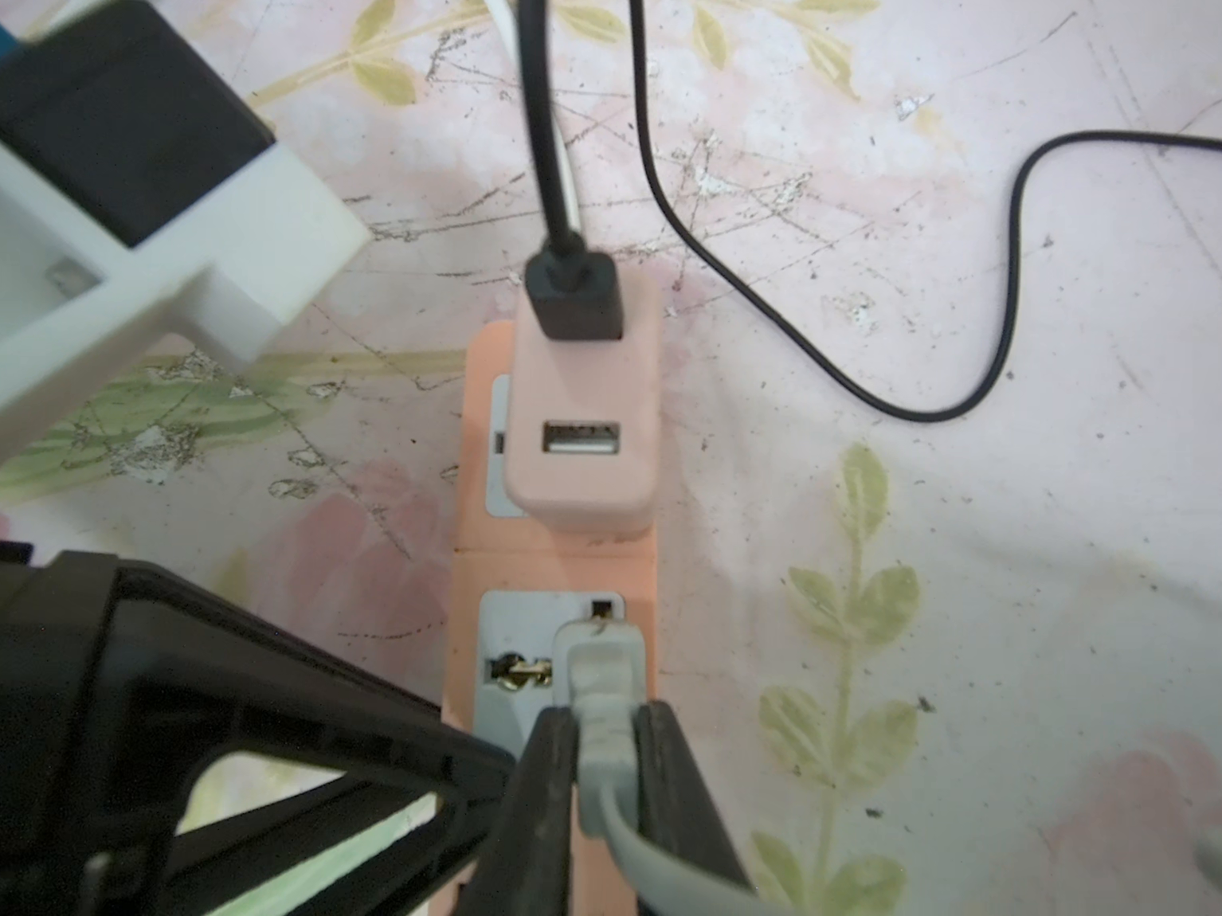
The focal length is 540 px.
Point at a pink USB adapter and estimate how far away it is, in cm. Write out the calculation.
Location: (581, 424)
Edge pixels: (510, 397), (659, 402)
Span in pixels = sqrt((659 - 510)**2 + (402 - 397)**2) = 149 px
Actual span ~ 2.5 cm
Depth = focal length * actual span / span in pixels = 540 * 2.5 / 149 = 9.1 cm
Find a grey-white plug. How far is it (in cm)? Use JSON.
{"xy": [599, 679], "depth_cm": 9.8}
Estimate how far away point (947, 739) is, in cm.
14.1
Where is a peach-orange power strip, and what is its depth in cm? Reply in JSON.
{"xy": [554, 564], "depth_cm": 12.6}
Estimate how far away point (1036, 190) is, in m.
0.173
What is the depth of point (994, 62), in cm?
18.4
